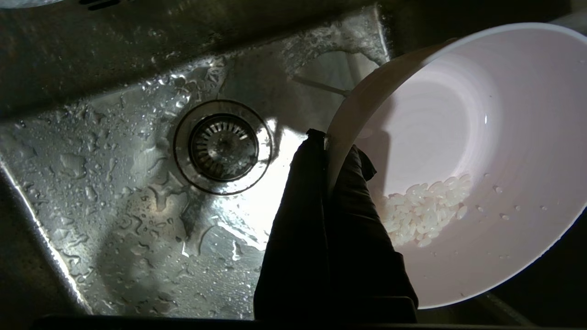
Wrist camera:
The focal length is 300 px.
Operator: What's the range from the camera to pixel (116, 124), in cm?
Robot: roughly 34.5 cm
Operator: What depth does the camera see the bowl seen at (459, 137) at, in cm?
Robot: roughly 16.5 cm
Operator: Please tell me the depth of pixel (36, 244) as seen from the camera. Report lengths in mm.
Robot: roughly 351 mm
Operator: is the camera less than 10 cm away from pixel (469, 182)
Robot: no
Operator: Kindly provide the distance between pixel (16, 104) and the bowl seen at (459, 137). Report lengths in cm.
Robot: roughly 40.0 cm
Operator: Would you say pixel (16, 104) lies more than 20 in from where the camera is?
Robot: no
